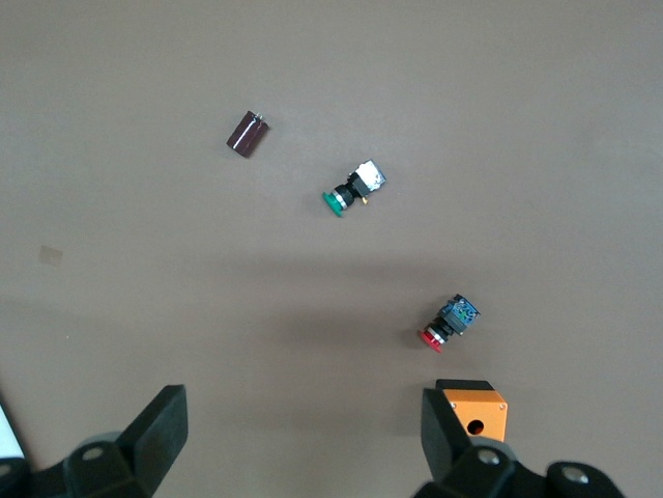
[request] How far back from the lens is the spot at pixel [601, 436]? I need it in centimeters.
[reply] It's 58.3 cm away.
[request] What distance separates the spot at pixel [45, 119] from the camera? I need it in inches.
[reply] 20.5 in from the camera.
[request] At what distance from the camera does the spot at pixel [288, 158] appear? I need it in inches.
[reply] The depth is 20.8 in.
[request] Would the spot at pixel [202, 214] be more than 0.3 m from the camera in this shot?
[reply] Yes.
